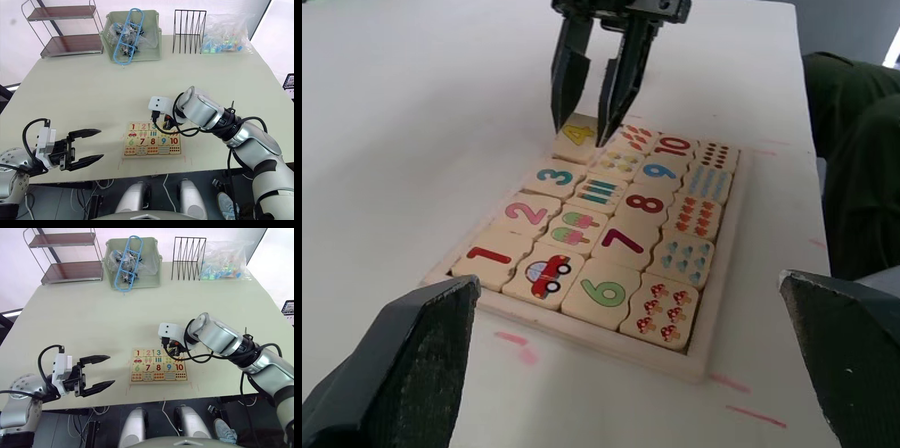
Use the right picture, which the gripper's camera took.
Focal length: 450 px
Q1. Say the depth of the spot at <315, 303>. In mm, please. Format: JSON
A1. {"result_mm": 187}

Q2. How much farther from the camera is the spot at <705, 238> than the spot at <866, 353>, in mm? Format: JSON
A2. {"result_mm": 165}

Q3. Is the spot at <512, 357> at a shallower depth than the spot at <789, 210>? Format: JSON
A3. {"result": true}

